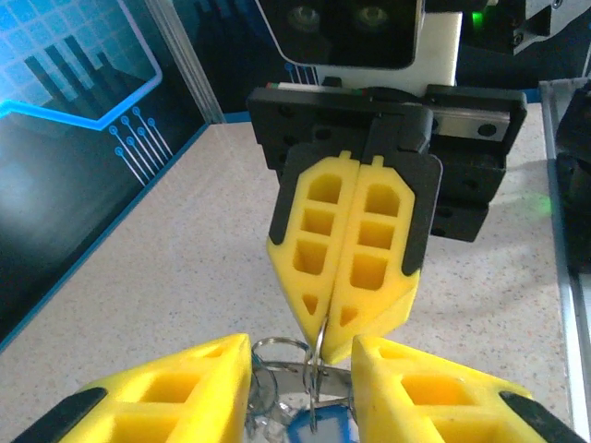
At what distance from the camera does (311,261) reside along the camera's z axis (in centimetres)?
11.9

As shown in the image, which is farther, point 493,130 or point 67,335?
point 67,335

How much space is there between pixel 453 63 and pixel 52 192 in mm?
701

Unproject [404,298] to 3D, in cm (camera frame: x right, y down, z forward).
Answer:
(3.2, 2.3, 10.6)

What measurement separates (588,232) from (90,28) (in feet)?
2.780

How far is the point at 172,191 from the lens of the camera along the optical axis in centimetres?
72.9

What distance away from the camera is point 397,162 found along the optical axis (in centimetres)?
11.6

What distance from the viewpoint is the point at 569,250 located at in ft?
1.264

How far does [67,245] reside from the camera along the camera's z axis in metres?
0.659

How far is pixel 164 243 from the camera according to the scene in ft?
2.014

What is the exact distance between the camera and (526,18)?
0.175 m

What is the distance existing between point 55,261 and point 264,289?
0.423 m

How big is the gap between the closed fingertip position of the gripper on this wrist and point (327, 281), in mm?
25

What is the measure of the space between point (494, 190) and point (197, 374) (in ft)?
0.423

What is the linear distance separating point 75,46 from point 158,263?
430 mm

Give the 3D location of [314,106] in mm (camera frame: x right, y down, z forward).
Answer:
(7, -42, 132)

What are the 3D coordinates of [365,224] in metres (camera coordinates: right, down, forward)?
(0.022, 0.001, 0.113)

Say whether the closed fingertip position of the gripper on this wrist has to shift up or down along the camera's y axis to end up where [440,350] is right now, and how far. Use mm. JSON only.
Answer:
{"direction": "down", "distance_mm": 94}

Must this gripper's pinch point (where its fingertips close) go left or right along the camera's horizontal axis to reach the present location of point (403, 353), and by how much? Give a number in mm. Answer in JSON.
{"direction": "right", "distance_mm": 22}

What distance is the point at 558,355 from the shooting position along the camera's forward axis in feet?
1.057

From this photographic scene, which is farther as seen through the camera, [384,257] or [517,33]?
[517,33]

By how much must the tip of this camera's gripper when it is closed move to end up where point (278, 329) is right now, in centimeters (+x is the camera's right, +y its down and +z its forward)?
(-2.1, 9.5, 33.4)

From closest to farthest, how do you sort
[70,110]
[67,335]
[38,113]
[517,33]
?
[517,33], [67,335], [38,113], [70,110]

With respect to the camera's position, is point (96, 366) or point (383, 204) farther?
point (96, 366)

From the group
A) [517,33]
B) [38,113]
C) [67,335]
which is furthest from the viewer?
[38,113]

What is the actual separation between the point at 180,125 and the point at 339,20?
2.821 ft

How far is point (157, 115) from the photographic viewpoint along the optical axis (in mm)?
815
